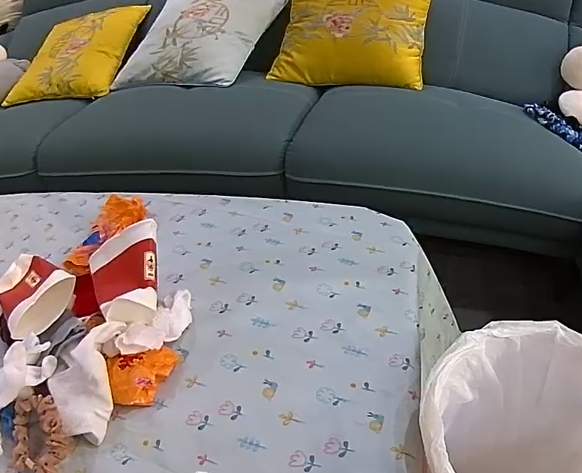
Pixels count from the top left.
Estimate the distance from the camera to pixel (540, 185).
a) 146.2 cm
b) 88.3 cm
b) 88.3 cm
In this picture, how far from the camera is pixel (305, 406)?
a) 70.8 cm
b) 37.1 cm
b) 37.1 cm
I'd like to know which is nearer the camera: pixel (499, 39) or pixel (416, 421).
a) pixel (499, 39)
b) pixel (416, 421)
b) pixel (416, 421)
Compare the depth of pixel (272, 267) and pixel (46, 236); which is closer to the camera?
a) pixel (46, 236)
b) pixel (272, 267)
b) pixel (272, 267)
